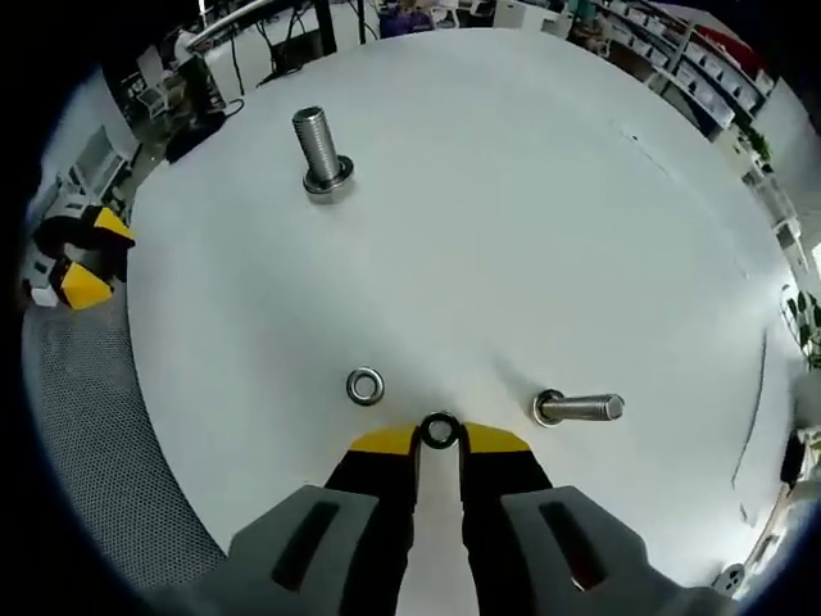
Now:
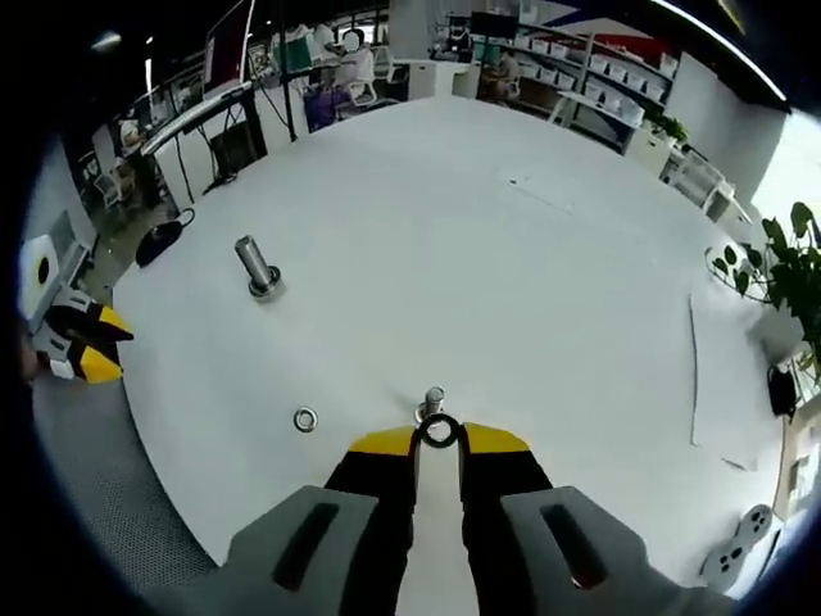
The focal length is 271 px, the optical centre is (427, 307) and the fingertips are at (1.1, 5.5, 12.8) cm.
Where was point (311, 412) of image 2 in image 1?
[375, 376]
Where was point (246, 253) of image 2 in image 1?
[309, 129]
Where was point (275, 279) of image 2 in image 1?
[344, 173]
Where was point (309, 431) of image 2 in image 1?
[369, 404]
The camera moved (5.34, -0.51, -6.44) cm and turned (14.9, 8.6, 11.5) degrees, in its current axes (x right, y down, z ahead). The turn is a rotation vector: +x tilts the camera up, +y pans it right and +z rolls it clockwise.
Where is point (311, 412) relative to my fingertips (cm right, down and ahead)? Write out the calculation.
Same point in image 1: (375, 376)
Lens distortion: too large to triangulate
Estimated depth ≈ 18.0 cm
Right of the camera ≈ -8.7 cm
Down from the camera ≈ 7.9 cm
Offset = (right, down, depth) - fingertips = (-8.7, 7.9, 18.0) - (1.1, 5.5, 12.8) = (-9.8, 2.4, 5.2) cm
Is that point where the fingertips would close? no
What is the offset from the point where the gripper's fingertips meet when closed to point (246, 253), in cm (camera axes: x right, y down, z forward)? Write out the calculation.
Same point in image 1: (309, 129)
Lens distortion: too large to triangulate
Estimated depth ≈ 19.1 cm
Right of the camera ≈ -15.4 cm
Down from the camera ≈ -4.6 cm
Offset = (right, down, depth) - fingertips = (-15.4, -4.6, 19.1) - (1.1, 5.5, 12.8) = (-16.5, -10.1, 6.3) cm
Is that point where the fingertips would close? no
